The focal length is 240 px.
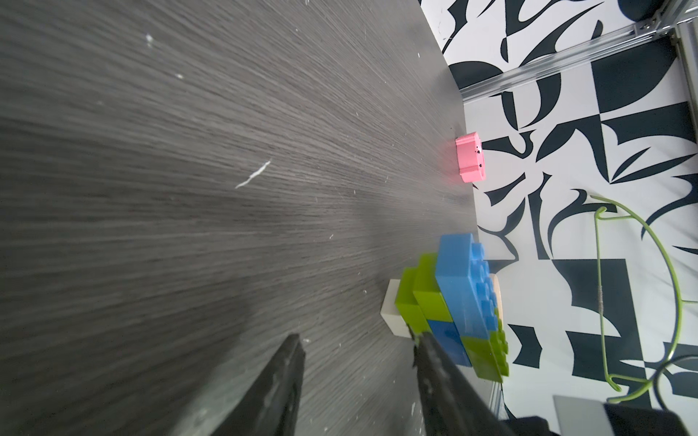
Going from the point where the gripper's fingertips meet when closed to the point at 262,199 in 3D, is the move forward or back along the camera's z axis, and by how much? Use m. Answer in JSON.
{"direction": "forward", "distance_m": 0.021}

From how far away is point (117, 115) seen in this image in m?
0.076

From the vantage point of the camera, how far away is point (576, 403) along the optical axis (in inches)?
5.26

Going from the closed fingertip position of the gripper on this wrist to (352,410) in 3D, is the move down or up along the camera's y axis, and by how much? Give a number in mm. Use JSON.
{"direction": "down", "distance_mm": 68}

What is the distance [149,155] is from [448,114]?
0.539 meters

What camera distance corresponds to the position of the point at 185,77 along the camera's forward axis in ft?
0.308

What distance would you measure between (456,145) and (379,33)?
0.357 meters

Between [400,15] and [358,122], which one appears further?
[400,15]

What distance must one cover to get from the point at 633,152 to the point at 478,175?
365mm

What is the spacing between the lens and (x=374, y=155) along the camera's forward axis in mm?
217

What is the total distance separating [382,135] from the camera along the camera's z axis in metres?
0.237

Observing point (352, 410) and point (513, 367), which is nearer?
point (352, 410)

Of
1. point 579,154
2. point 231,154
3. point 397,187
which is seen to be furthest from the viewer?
point 579,154

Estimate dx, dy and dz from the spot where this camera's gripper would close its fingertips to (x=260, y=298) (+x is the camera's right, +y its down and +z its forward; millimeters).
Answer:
(-43, -13, 15)

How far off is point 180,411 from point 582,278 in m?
0.802

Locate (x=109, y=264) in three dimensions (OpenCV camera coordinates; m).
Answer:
(-0.072, 0.015, 0.071)

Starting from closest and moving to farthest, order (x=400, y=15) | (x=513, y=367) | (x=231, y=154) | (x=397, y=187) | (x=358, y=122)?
(x=231, y=154), (x=358, y=122), (x=397, y=187), (x=400, y=15), (x=513, y=367)

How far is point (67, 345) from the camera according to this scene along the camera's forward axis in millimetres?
63

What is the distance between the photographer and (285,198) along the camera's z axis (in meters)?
0.129

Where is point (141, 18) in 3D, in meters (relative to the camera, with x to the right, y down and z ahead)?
(-0.074, -0.062, 0.084)

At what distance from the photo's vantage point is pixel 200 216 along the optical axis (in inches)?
3.66

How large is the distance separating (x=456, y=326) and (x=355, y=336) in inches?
2.59

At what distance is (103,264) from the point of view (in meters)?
0.070

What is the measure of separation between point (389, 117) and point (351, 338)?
0.648 ft

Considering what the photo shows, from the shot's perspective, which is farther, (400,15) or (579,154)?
(579,154)

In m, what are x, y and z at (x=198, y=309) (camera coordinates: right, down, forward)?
(-0.057, 0.034, 0.089)

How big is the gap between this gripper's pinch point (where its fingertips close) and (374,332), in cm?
9.8
